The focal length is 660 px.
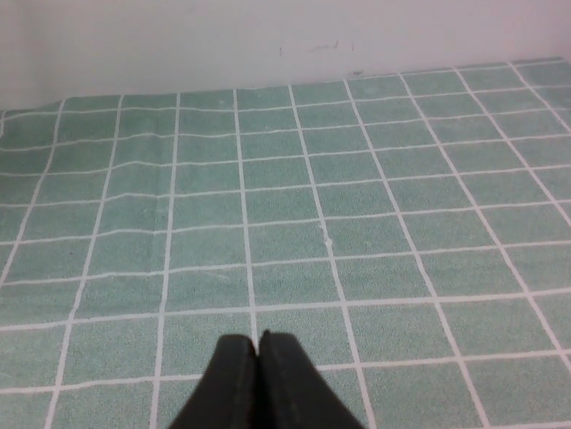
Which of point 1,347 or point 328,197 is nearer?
point 1,347

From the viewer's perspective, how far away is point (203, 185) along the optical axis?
0.446 m

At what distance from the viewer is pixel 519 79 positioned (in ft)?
1.894

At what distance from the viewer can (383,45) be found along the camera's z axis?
0.572 m

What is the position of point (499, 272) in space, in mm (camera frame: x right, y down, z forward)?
(116, 32, 378)

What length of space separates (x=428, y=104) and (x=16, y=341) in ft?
1.190

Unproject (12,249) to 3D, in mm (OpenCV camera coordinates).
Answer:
(-163, 21, 386)

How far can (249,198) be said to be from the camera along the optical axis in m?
0.434

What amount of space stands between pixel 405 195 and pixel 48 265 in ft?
0.742

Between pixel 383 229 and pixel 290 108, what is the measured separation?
0.552 ft

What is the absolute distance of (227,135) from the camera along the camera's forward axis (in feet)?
1.650

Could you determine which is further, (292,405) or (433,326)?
(433,326)

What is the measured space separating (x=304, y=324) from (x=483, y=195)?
0.165 metres

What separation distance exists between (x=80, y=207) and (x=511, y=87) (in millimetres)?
361

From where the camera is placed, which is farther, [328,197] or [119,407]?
[328,197]

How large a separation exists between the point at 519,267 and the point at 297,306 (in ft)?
0.416

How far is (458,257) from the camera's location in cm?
38.7

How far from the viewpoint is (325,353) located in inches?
12.80

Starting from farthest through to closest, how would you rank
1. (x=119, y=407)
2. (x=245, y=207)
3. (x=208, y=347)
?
(x=245, y=207) → (x=208, y=347) → (x=119, y=407)

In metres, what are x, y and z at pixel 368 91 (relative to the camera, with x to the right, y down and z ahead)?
(0.068, -0.102, 0.560)

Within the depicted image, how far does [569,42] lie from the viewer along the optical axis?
599mm

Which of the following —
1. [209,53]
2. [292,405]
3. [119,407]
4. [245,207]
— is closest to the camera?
[292,405]

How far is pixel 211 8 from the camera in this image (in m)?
0.525
